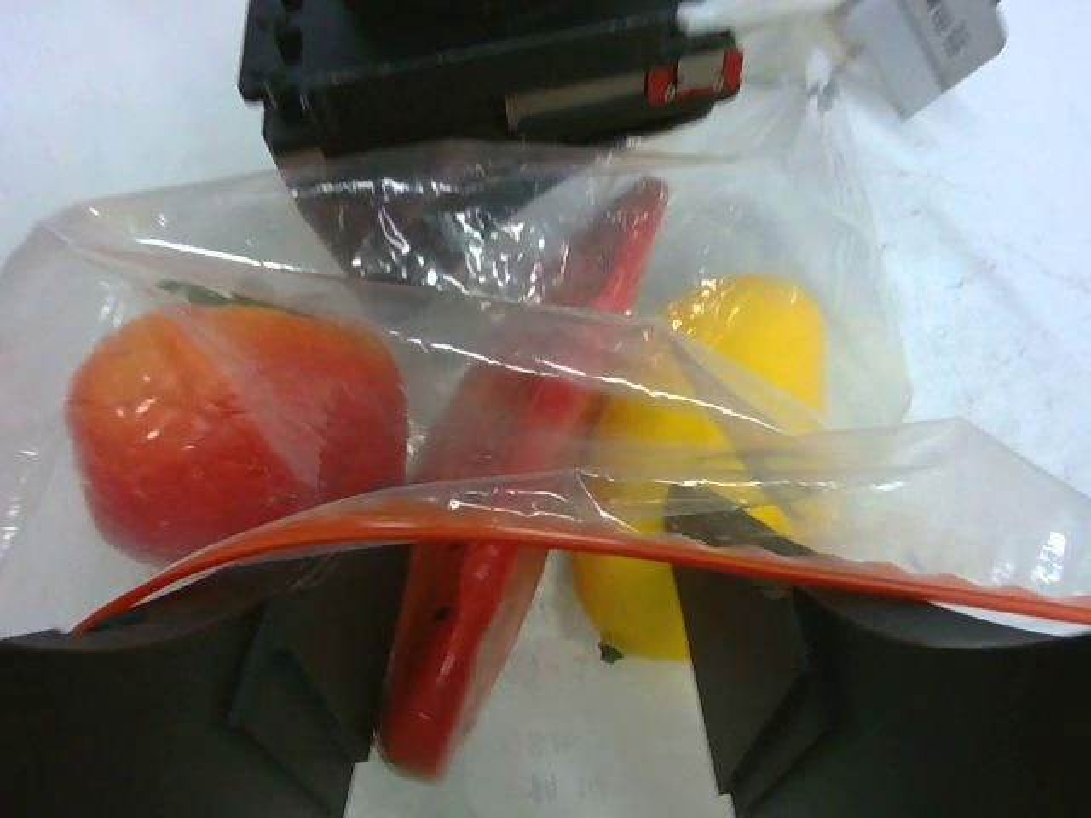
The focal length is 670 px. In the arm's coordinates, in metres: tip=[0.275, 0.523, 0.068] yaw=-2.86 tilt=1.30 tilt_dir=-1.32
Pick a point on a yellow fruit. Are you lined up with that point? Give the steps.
Yellow fruit: pixel (725, 392)
Spot straight below the gripper: (509, 546)
Offset right in the picture: about 0.047 m
Offset up in the picture: about 0.027 m
Picture right, in the arm's axes = (cos(yaw), sin(yaw)) = (cos(-2.86), sin(-2.86)) = (-0.961, -0.278)
Picture up, in the arm's axes = (-sin(yaw), cos(yaw)) = (0.278, -0.961)
Move = offset right * picture right + offset up * picture up = 0.047 * (-0.961, -0.278) + 0.027 * (0.278, -0.961) = (-0.038, -0.039) m
Goal = tip + move = (0.275, 0.523) + (-0.038, -0.039) = (0.237, 0.484) m
Length of the move = sqrt((-0.038)^2 + (-0.039)^2) = 0.054 m
Lined up (within 0.02 m)? 0.054 >= 0.02, so no
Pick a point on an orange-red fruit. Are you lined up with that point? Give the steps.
Orange-red fruit: pixel (230, 428)
Spot straight below the gripper: (509, 546)
Offset right in the picture: about -0.062 m
Offset up in the picture: about 0.006 m
Picture right, in the arm's axes = (cos(yaw), sin(yaw)) = (cos(-2.86), sin(-2.86)) = (-0.961, -0.278)
Picture up, in the arm's axes = (-sin(yaw), cos(yaw)) = (0.278, -0.961)
Move = offset right * picture right + offset up * picture up = -0.062 * (-0.961, -0.278) + 0.006 * (0.278, -0.961) = (0.061, 0.011) m
Goal = tip + move = (0.275, 0.523) + (0.061, 0.011) = (0.336, 0.534) m
Length of the move = sqrt(0.061^2 + 0.011^2) = 0.062 m
Lined up (within 0.02 m)? 0.062 >= 0.02, so no
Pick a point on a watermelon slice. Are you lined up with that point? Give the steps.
Watermelon slice: pixel (456, 645)
Spot straight below the gripper: (509, 546)
Offset right in the picture: about -0.014 m
Offset up in the picture: about -0.034 m
Picture right, in the arm's axes = (cos(yaw), sin(yaw)) = (cos(-2.86), sin(-2.86)) = (-0.961, -0.278)
Picture up, in the arm's axes = (-sin(yaw), cos(yaw)) = (0.278, -0.961)
Move = offset right * picture right + offset up * picture up = -0.014 * (-0.961, -0.278) + (-0.034) * (0.278, -0.961) = (0.004, 0.037) m
Goal = tip + move = (0.275, 0.523) + (0.004, 0.037) = (0.279, 0.560) m
Length of the move = sqrt(0.004^2 + 0.037^2) = 0.037 m
Lined up (within 0.02 m)? 0.037 >= 0.02, so no
